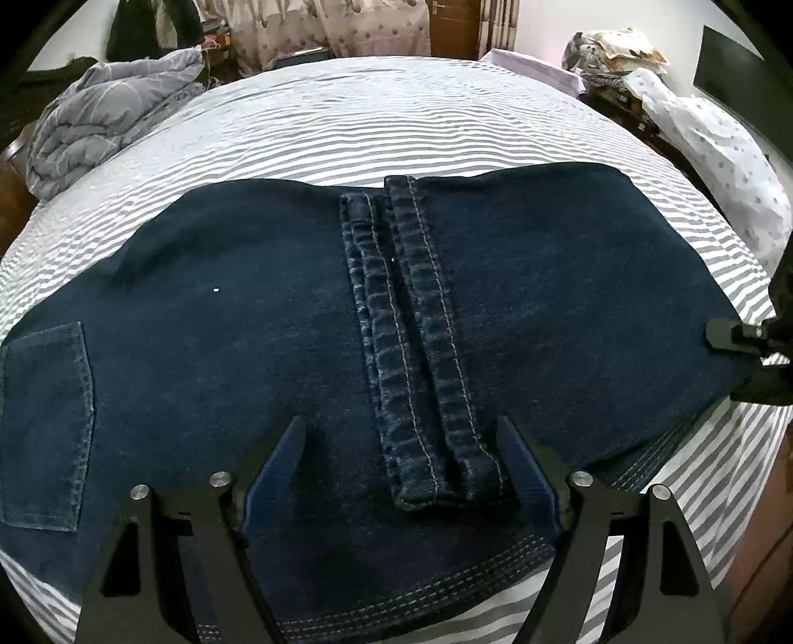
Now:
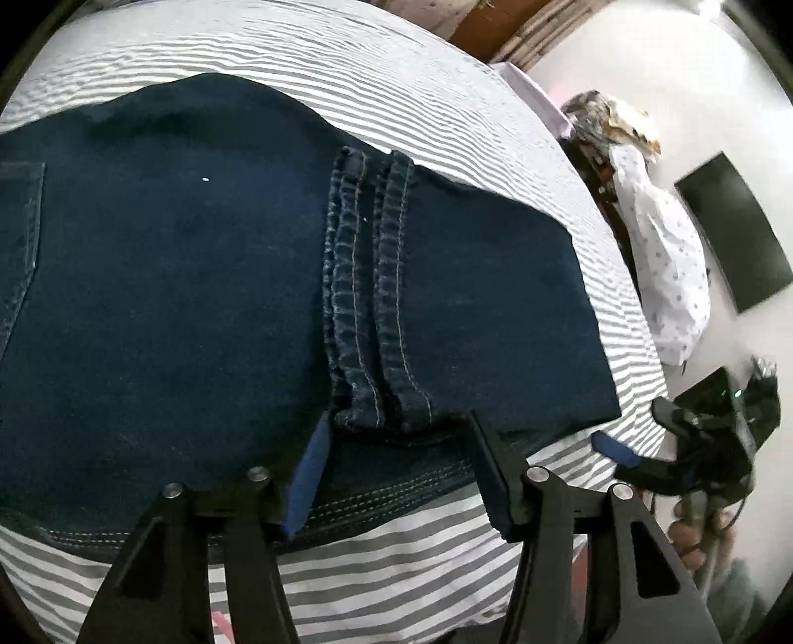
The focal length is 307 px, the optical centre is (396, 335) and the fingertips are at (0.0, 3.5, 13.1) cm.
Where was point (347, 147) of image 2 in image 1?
[344, 196]
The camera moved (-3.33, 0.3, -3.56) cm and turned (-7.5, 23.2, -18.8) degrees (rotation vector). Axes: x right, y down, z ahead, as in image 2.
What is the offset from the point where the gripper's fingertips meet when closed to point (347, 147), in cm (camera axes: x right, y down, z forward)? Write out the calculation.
Match in image 1: (344, 196)
Lens distortion: significant, but it mostly cancels in the depth
With the camera's turn undone = (344, 196) rotated by (7.5, -23.2, 18.8) degrees = (261, 85)
Parallax in x = 261 − 347 = -86 px
Pixels from centre = 261 − 396 = -135 px
Depth = (focal length × move right − pixels from centre × move ahead) ÷ parallax = (307 × (-3.33) − (-135) × (-3.56)) ÷ (-86) = (-1022.31 − 480.6) ÷ (-86) = -1502.91 ÷ (-86) = 17.5 cm
Right of the camera ≈ -3.3 cm
Down from the camera ≈ -12.5 cm
Offset = (right, down, depth) − fingertips = (-3.3, -12.5, 17.5) − (0.0, 3.5, 13.1) = (-3.3, -16.0, 4.4) cm
Would closing now pinch that exact spot? no
